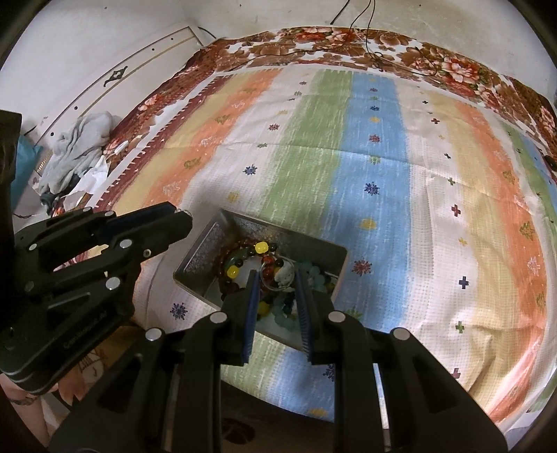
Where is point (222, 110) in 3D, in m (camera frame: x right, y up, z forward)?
(-0.138, 0.285, 0.464)

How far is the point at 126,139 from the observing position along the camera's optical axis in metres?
0.51

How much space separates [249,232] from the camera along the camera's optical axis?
0.24 meters

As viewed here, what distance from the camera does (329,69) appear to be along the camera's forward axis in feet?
1.69

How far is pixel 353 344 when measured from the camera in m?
0.06

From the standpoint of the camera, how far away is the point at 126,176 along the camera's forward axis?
1.335 feet

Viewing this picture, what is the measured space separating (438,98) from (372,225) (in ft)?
1.66

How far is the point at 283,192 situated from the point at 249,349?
0.818 feet

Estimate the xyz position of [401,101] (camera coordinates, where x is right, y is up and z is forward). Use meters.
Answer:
(0.295, 0.296, 0.386)

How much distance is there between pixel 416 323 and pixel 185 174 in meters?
0.42

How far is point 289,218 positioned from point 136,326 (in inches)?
10.65

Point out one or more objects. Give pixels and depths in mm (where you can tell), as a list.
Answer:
- shallow metal tray (205, 240): 217 mm
- thin wire ring (275, 279)

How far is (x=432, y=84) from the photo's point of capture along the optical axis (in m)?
0.44

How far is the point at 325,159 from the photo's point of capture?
0.32m

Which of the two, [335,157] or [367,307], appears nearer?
[367,307]

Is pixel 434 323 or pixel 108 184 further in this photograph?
pixel 108 184

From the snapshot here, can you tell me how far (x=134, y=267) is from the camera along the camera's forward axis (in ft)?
0.27
